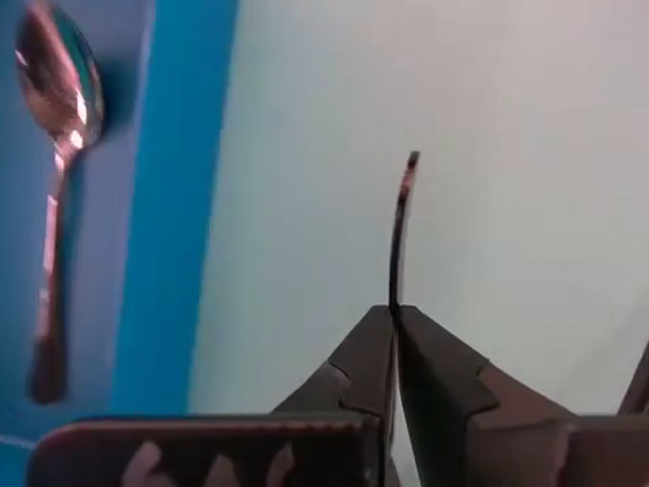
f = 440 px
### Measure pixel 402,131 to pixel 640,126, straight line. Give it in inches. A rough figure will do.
4 in

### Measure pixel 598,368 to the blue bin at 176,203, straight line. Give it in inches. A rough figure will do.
7 in

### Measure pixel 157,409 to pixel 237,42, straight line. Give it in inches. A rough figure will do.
6 in

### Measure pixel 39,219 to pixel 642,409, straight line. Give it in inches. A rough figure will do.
11 in

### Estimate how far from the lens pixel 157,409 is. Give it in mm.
174 mm

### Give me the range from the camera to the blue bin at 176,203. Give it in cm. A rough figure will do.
16 cm

